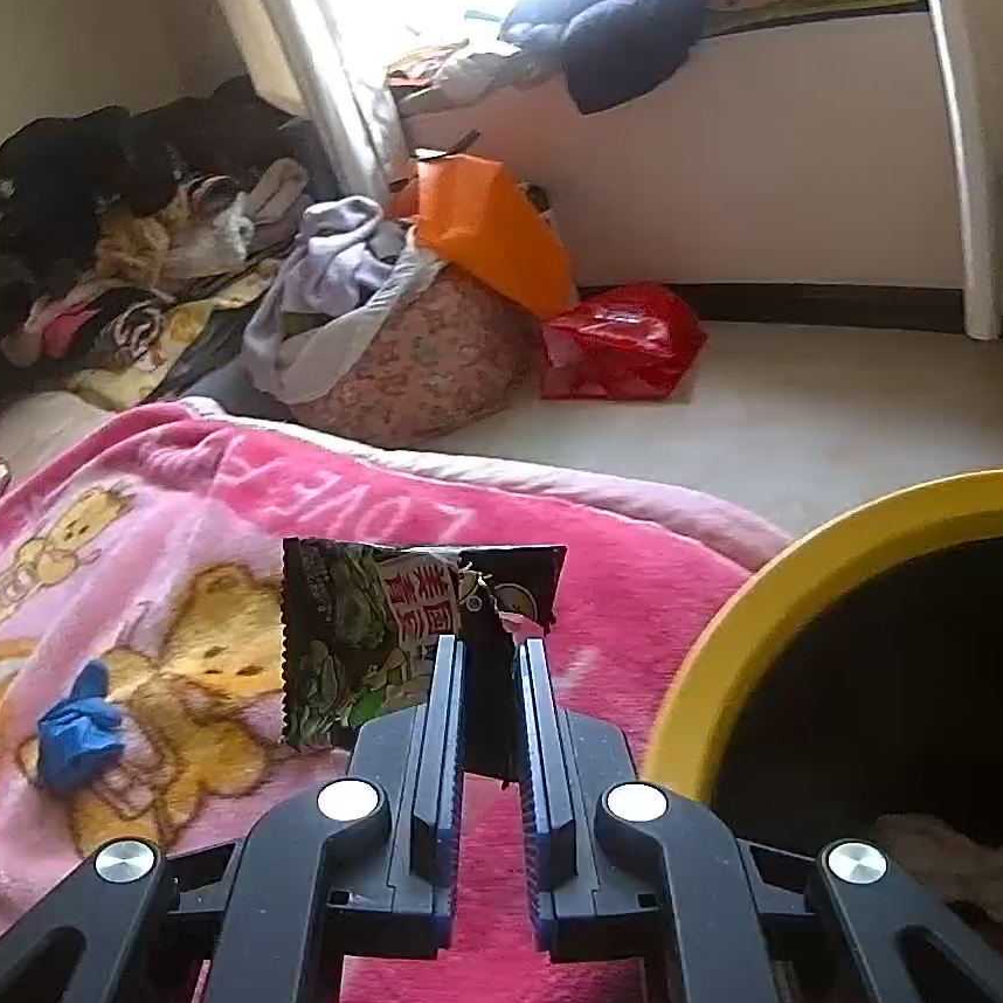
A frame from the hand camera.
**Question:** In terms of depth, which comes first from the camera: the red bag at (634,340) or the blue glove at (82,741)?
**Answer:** The blue glove

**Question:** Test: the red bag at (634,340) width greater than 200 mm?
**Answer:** Yes

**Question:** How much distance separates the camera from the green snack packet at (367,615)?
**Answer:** 15.0 cm

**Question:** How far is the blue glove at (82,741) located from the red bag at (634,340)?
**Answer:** 129.4 cm

